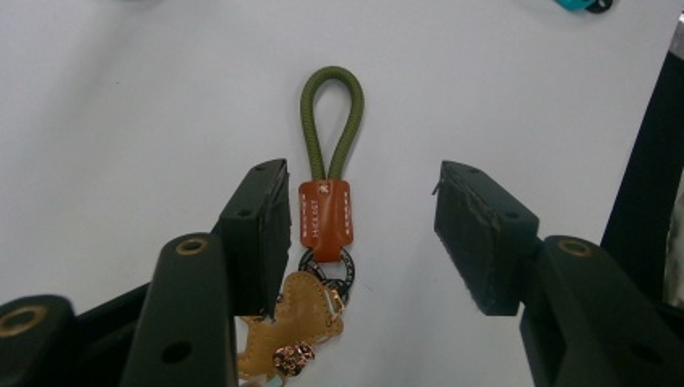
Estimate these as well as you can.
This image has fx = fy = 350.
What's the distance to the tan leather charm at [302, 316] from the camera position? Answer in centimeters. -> 16.1
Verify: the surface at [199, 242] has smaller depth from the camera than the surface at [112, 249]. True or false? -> True.
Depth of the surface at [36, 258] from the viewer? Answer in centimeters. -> 16.4
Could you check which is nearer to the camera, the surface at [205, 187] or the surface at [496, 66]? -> surface at [205, 187]
